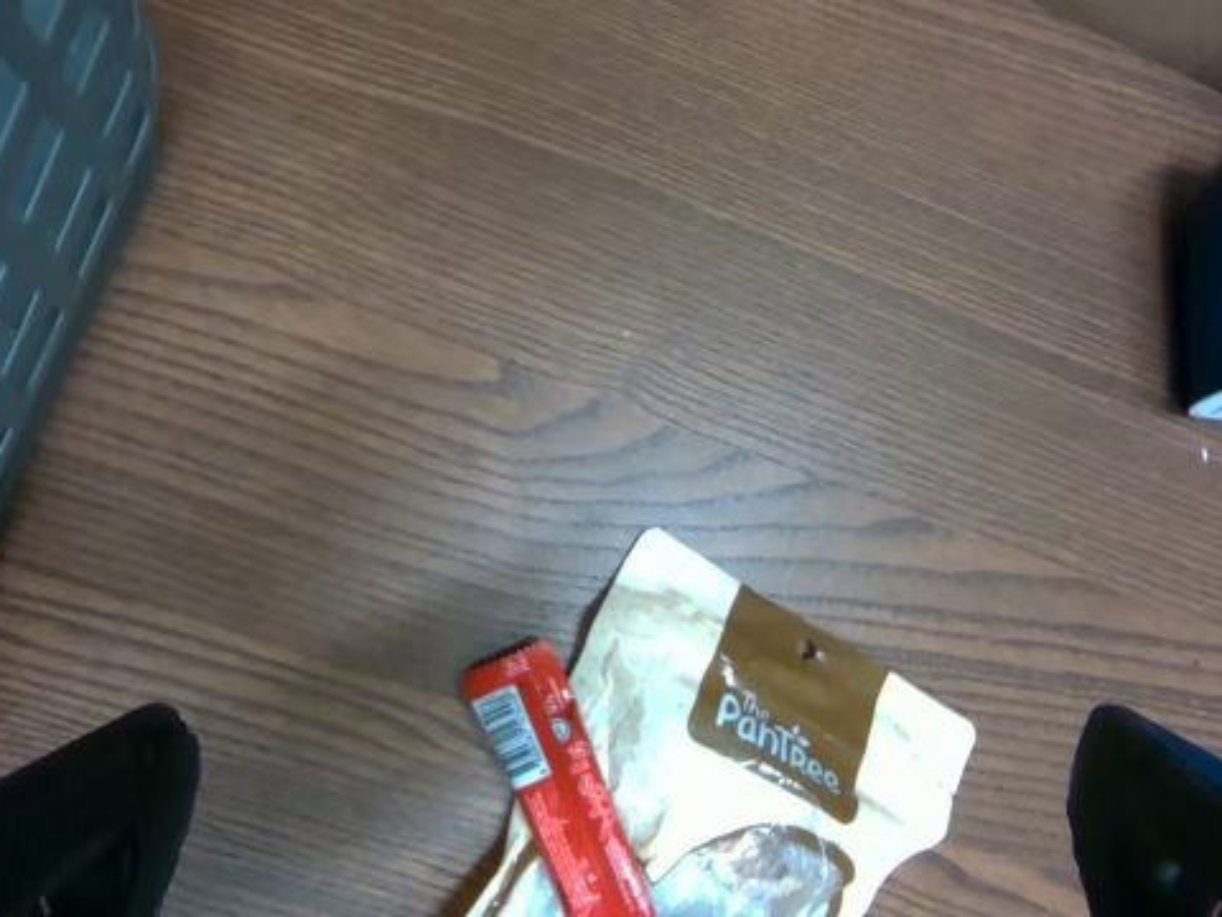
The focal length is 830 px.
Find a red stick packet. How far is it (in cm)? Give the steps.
Location: (518, 689)
Edges: (525, 809), (601, 774)
Span in the image = sqrt((601 - 525)**2 + (809 - 774)**2) = 84 px
True span ~ 2.8 cm
Depth = focal length * true span / span in the image = 830 * 2.8 / 84 = 27.7 cm
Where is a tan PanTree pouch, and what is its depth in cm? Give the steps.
Location: (782, 760)
Edges: (577, 670), (897, 864)
Span in the image = sqrt((897 - 577)**2 + (864 - 670)**2) = 374 px
True span ~ 13.7 cm
Depth = focal length * true span / span in the image = 830 * 13.7 / 374 = 30.4 cm
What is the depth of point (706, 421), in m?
0.324
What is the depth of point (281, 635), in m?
0.282
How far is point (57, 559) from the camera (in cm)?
27.1
